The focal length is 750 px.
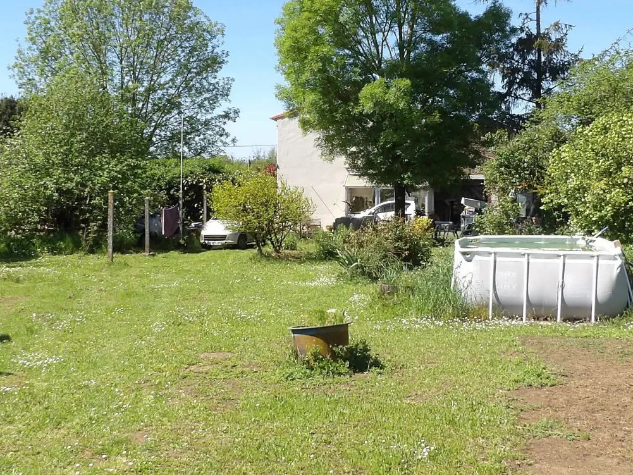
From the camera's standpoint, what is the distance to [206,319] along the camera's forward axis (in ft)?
39.9

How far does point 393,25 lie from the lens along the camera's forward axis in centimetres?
2437

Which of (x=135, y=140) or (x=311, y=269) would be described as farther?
(x=135, y=140)

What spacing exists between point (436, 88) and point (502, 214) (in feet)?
15.5

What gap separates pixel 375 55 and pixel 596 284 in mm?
15075

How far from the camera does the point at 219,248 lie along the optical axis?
2583 centimetres

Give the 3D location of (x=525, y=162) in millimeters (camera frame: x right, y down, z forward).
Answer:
(6930, -2489, 24287)

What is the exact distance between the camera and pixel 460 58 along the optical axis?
951 inches

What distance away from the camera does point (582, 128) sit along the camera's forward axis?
20.4 m

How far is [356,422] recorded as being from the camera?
272 inches

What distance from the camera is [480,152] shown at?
26525mm

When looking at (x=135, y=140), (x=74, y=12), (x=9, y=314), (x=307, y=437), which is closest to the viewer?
(x=307, y=437)

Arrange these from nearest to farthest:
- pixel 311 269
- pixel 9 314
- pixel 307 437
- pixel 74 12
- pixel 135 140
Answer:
pixel 307 437
pixel 9 314
pixel 311 269
pixel 135 140
pixel 74 12

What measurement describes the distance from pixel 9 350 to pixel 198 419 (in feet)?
14.2

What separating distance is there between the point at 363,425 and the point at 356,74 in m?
18.9

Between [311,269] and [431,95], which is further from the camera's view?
[431,95]

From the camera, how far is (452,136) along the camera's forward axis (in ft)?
80.9

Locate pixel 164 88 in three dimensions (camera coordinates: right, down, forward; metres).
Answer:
(-8.08, -7.98, 40.37)

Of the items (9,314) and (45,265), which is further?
(45,265)

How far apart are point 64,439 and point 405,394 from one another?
319cm

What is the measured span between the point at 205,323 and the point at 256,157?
36.1 metres

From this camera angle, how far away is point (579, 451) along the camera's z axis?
6.09 meters

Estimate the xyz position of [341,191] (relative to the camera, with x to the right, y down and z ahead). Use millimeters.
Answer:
(1241, -2295, 36753)
